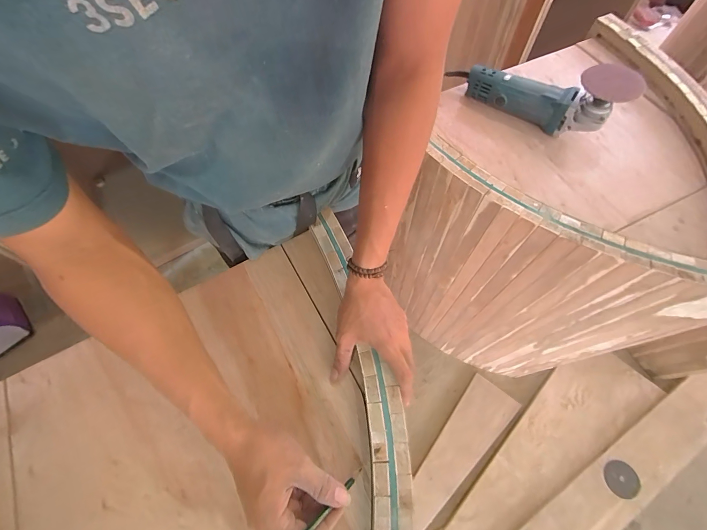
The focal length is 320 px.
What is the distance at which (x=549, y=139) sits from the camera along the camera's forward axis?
620 millimetres

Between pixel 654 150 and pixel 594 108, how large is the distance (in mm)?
168

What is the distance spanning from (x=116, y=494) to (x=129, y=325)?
0.821 feet

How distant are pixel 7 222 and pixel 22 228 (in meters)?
0.010

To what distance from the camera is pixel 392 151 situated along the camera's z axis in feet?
1.071

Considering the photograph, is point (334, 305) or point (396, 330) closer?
point (396, 330)

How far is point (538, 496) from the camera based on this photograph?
1.022 m

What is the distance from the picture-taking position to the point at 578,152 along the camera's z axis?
60.9 cm

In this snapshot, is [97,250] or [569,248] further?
[569,248]

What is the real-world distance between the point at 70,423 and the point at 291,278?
0.342 metres

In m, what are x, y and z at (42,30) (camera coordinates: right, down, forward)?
(-0.151, -0.114, 0.155)

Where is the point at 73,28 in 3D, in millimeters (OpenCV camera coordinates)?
(-143, -121, 163)

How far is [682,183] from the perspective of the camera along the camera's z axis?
561 millimetres

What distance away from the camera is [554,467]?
41.27 inches

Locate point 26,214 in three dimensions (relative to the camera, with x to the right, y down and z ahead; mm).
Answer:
(-236, -37, 230)

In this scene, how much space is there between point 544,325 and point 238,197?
0.708 metres

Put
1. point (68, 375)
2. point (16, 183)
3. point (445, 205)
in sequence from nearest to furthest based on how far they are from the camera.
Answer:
point (16, 183)
point (68, 375)
point (445, 205)

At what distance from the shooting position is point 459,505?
3.475 ft

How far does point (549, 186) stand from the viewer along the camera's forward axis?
0.557 metres

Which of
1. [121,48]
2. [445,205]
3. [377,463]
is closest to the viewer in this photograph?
[121,48]

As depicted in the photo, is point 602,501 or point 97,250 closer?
point 97,250

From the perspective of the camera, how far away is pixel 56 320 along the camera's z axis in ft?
5.519

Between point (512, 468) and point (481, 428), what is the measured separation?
14.7 cm
